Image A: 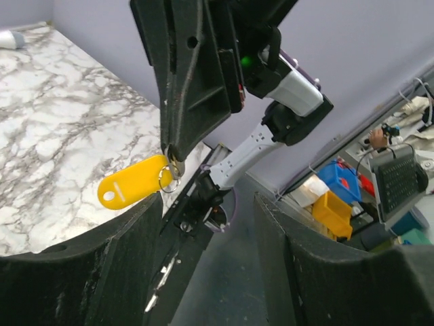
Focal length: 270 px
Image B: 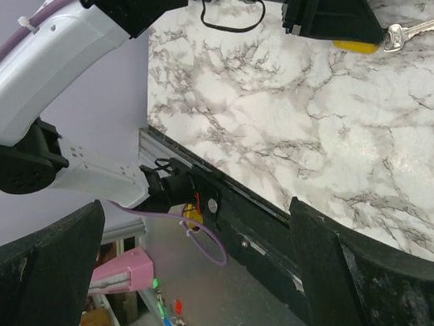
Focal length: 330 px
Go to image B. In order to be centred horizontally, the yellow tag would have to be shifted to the left.
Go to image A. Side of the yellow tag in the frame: left.
